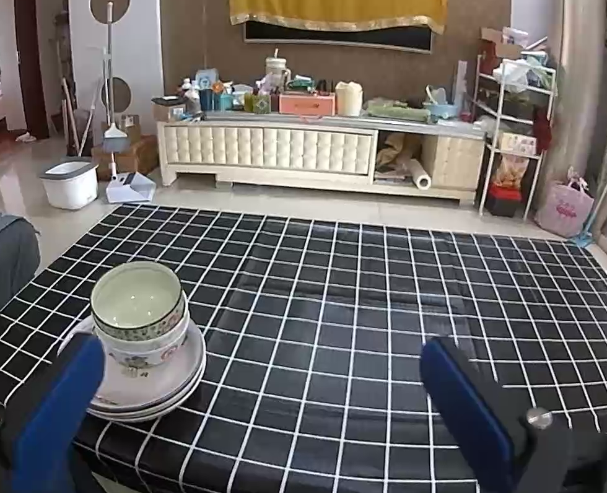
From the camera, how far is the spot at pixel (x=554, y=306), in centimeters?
55.6
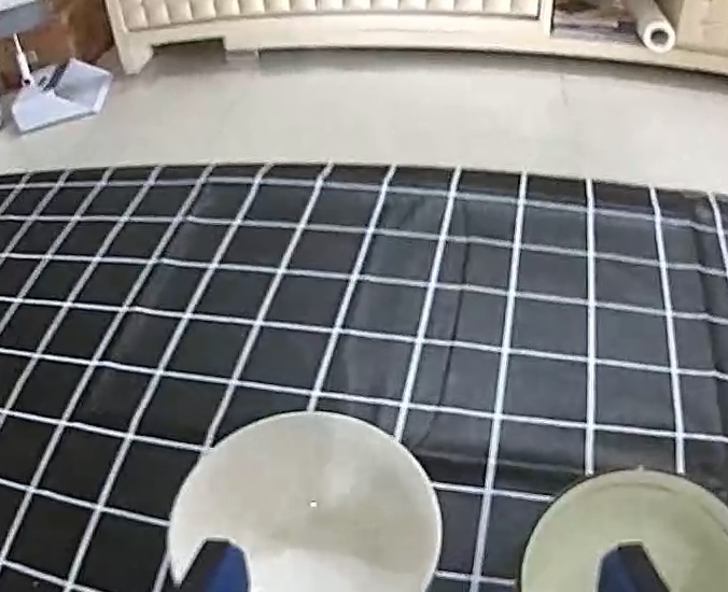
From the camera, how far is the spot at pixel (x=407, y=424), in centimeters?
34.2
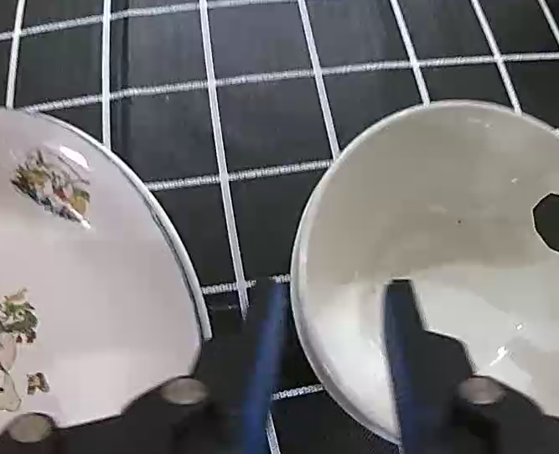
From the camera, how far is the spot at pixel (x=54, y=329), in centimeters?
18.6
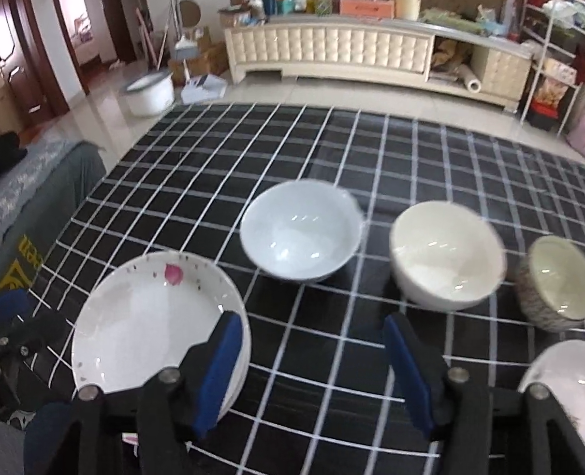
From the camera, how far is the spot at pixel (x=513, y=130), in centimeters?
116.6
